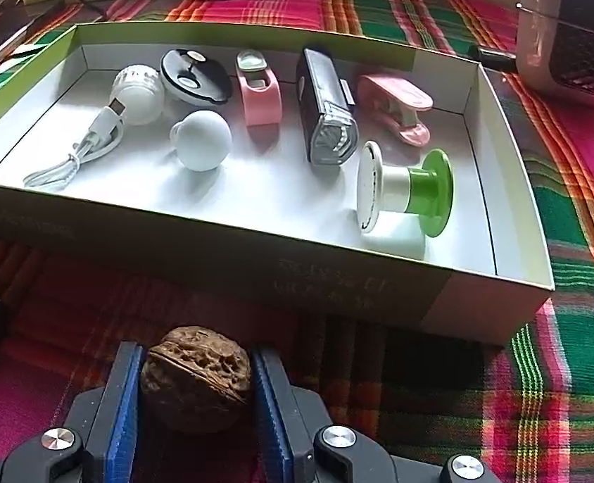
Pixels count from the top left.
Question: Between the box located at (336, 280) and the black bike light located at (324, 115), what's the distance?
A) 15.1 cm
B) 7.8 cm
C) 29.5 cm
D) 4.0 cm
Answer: B) 7.8 cm

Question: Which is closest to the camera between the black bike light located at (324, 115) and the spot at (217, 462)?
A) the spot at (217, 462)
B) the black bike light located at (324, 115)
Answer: A) the spot at (217, 462)

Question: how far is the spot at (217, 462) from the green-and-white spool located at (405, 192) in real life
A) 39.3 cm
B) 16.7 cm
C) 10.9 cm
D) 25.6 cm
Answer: C) 10.9 cm

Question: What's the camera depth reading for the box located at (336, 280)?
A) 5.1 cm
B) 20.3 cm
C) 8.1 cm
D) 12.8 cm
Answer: D) 12.8 cm

